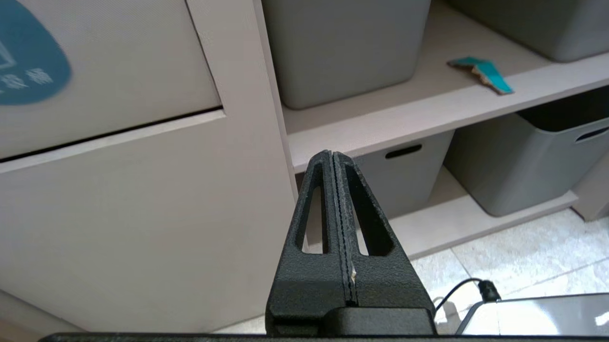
Question: depth of pixel (498, 85)
[inches]
Answer: 19.1 in

Question: Measure how much further back pixel (471, 258) is relative to pixel (122, 59). [inches]
Answer: 19.5 in

Question: which is deeper pixel (523, 79) or pixel (286, 174)
Answer: pixel (523, 79)

Question: how much behind pixel (217, 181) is pixel (331, 89)
[inches]
Answer: 3.9 in

Question: How far apart are pixel (331, 89) and pixel (122, 59) in real space, point to point? [inches]
Answer: 11.5 in

